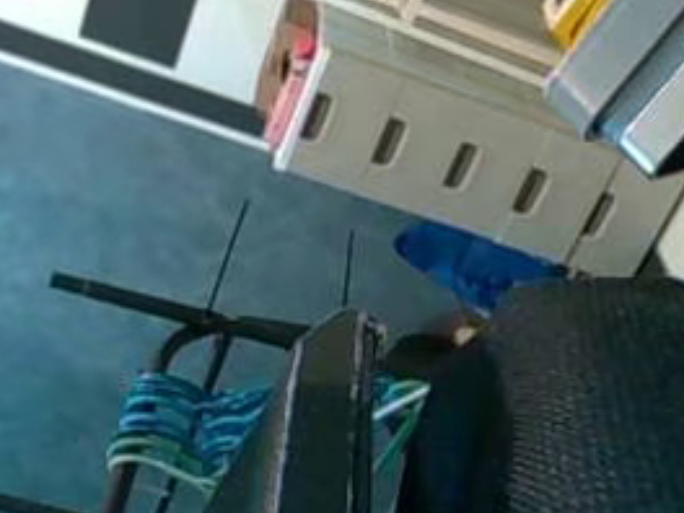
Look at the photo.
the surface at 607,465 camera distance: 74 millimeters
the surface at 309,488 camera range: 80 millimeters
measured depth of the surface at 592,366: 82 millimeters
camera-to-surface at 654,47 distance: 182 millimeters
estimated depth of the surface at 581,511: 72 millimeters
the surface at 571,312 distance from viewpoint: 89 millimeters
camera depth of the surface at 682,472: 72 millimeters
